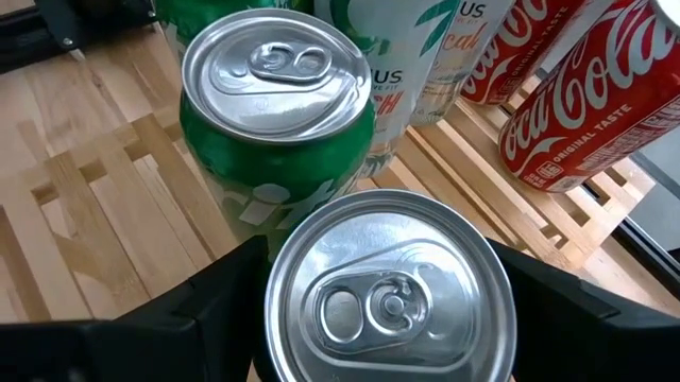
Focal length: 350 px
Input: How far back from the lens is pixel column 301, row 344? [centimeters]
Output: 6.7 cm
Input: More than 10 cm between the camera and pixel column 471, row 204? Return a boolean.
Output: true
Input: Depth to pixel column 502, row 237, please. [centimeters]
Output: 22.4 cm
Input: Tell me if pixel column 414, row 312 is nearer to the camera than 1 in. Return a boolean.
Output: false
